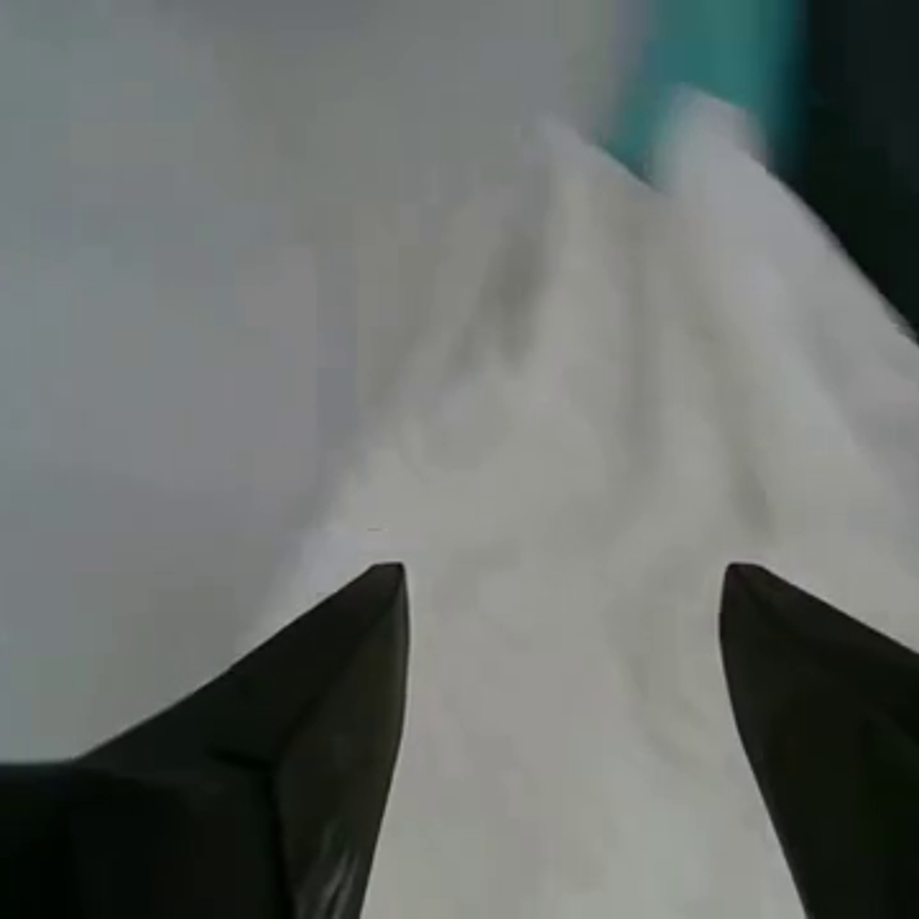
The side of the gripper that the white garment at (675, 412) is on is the right.
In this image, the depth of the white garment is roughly 292 mm.
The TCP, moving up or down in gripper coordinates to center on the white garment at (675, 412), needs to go 31 mm down.
